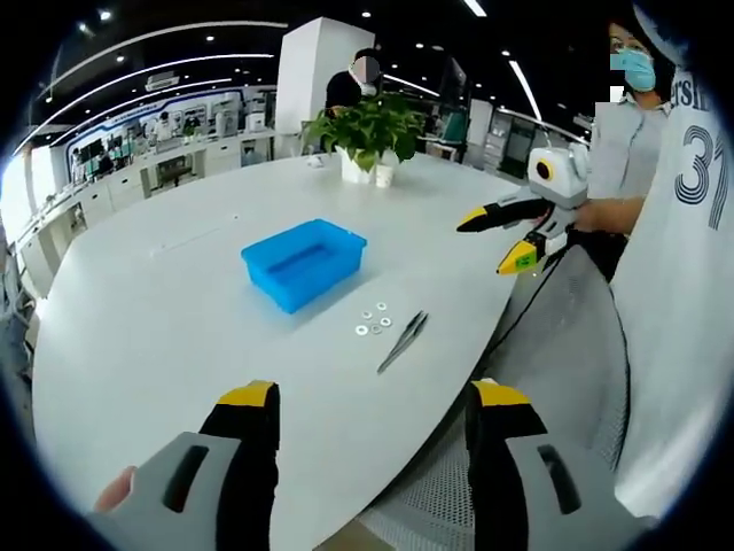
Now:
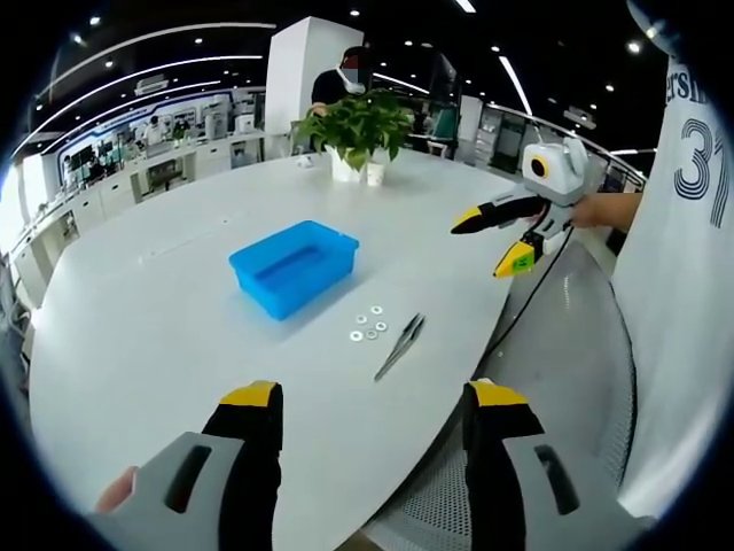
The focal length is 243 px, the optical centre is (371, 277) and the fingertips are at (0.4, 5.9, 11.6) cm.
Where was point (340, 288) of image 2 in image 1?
[347, 284]
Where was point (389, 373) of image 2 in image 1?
[391, 367]
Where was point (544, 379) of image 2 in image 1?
[541, 375]
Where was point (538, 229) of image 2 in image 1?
[541, 229]
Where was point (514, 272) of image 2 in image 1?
[517, 270]
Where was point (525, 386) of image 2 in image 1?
[522, 380]
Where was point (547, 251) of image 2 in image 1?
[549, 252]
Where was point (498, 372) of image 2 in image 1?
[498, 369]
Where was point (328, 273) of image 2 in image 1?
[336, 270]
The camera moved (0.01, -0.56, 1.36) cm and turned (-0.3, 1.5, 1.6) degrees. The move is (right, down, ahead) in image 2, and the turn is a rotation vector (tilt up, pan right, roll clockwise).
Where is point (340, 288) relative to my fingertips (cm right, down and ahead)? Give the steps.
In image 1: (347, 284)
Lens distortion: small
Corrected for the turn = (347, 284) rotated by (0.3, -1.5, -1.6) degrees = (341, 284)
Shift in y = 284 - 288 = -4 px, too small to triangulate
Depth by eye ~ 36.6 cm
Right of the camera = (x - centre x) * depth / focal length = (340 - 371) * 36.6 / 243 = -4.7 cm
Down from the camera = (y - centre y) * depth / focal length = (288 - 277) * 36.6 / 243 = 1.7 cm
Offset = (right, down, depth) - fingertips = (-4.7, 1.7, 36.6) - (0.4, 5.9, 11.6) = (-5.1, -4.2, 25.0) cm
Is that point where the fingertips would close? no
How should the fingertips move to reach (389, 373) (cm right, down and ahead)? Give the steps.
In image 1: (391, 367)
Lens distortion: small
Corrected for the turn = (391, 367) rotated by (0.3, -1.5, -1.6) degrees = (387, 365)
Shift in y = 365 - 373 = -8 px, too small to triangulate
Depth by eye ~ 26.0 cm
Right of the camera ~ 2.1 cm
Down from the camera ~ 10.9 cm
Offset = (right, down, depth) - fingertips = (2.1, 10.9, 26.0) - (0.4, 5.9, 11.6) = (1.7, 5.0, 14.4) cm
Is that point where the fingertips would close? no
